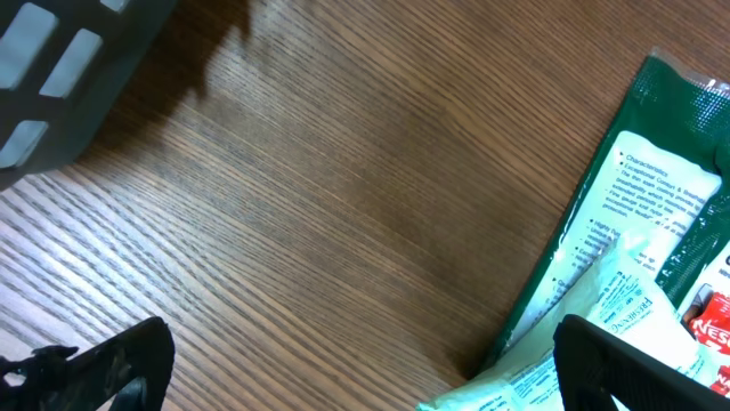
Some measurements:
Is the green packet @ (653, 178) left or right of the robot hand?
right
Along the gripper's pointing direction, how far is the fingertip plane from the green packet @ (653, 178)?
Approximately 93 millimetres.
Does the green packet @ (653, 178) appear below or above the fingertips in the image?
Above.
